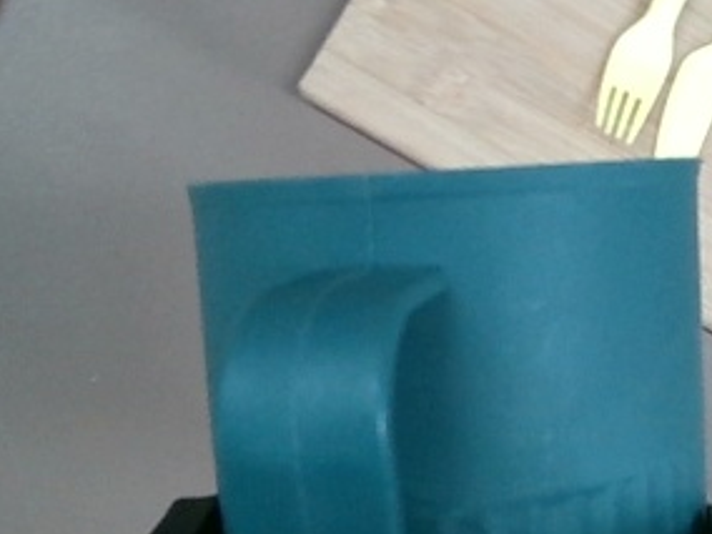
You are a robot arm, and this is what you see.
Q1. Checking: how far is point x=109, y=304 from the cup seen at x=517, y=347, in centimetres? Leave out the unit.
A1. 33.3

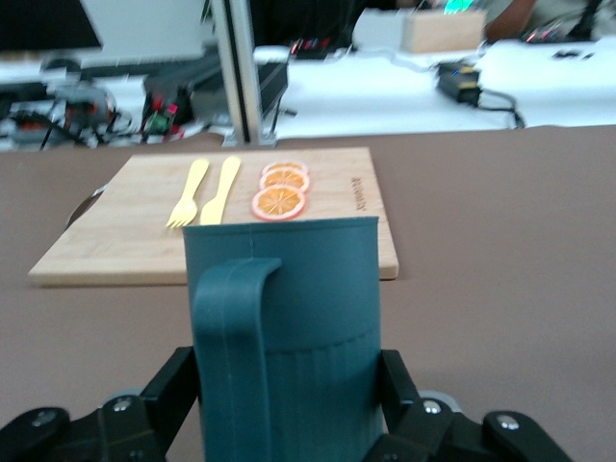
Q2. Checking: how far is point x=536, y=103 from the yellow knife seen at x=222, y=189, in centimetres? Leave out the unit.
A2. 60.6

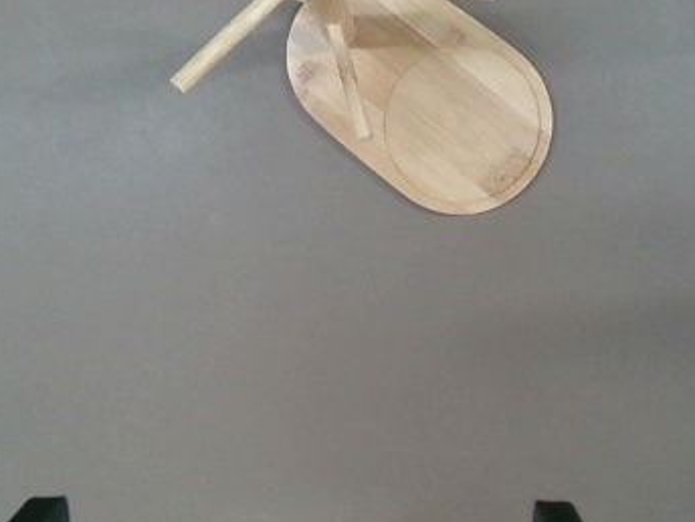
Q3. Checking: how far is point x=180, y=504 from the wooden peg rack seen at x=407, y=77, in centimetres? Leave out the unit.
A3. 39.3

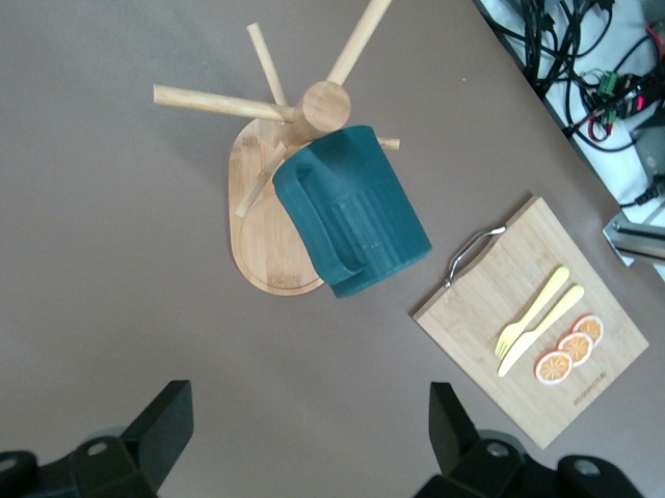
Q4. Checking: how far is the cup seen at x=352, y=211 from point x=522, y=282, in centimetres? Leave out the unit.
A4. 40.7

